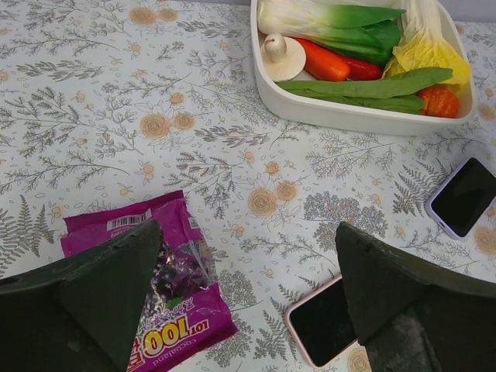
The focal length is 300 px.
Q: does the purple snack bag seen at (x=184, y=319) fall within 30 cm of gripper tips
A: Yes.
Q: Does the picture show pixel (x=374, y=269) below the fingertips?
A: Yes.
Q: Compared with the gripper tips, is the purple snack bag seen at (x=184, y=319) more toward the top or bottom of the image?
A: Bottom.
